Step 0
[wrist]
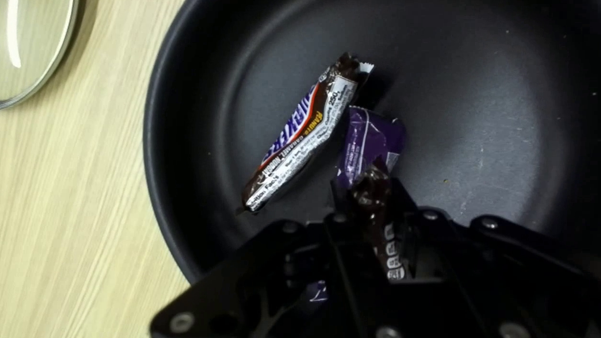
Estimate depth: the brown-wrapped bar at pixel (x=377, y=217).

Looking through the camera, the brown-wrapped bar at pixel (x=377, y=217) is about 15 cm away.

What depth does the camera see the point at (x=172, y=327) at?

The image puts the point at (x=172, y=327) at a depth of 8 cm.

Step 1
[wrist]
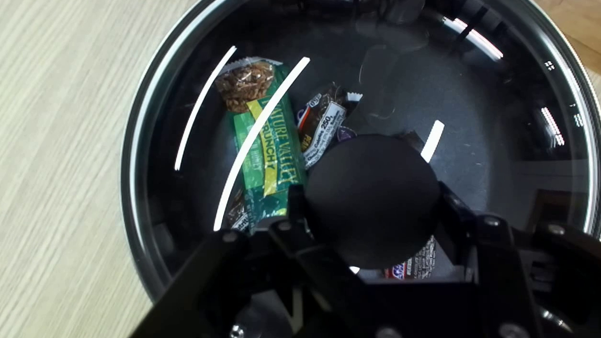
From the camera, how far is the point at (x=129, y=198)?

The z-distance from the camera to the point at (x=129, y=198) is 20 cm.

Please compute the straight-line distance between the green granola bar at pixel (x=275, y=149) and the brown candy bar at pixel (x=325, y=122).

The direct distance between the green granola bar at pixel (x=275, y=149) and the brown candy bar at pixel (x=325, y=122) works out to 4 cm.

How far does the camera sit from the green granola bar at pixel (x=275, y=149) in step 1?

Relative to the camera, the green granola bar at pixel (x=275, y=149) in step 1 sits at a depth of 22 cm.

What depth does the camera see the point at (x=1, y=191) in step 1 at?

The camera's distance to the point at (x=1, y=191) in step 1 comes out to 27 cm.

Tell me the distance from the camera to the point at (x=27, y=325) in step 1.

The distance from the camera to the point at (x=27, y=325) in step 1 is 28 cm.

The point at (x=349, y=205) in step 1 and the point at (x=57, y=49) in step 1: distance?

The estimated distance from the point at (x=57, y=49) in step 1 to the point at (x=349, y=205) in step 1 is 26 cm.

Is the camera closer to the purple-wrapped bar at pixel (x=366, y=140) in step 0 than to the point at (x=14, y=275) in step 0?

yes

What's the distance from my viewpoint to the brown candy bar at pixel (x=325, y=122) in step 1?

The camera is separated from the brown candy bar at pixel (x=325, y=122) in step 1 by 24 cm.

